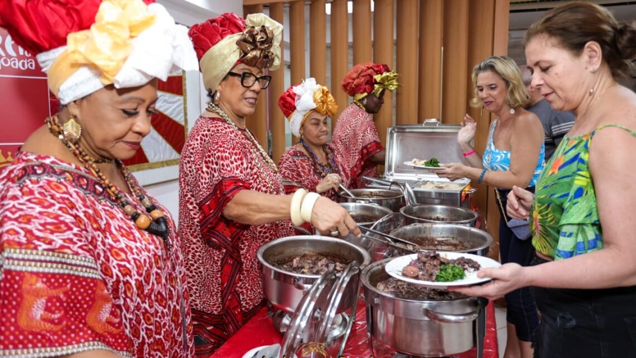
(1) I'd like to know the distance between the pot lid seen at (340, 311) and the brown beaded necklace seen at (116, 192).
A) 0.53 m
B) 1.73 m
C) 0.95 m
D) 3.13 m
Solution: A
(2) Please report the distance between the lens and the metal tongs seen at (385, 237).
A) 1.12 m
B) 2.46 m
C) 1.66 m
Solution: C
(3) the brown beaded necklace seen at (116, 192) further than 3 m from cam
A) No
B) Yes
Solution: A
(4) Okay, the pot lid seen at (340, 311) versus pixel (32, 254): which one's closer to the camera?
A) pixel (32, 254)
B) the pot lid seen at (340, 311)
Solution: A
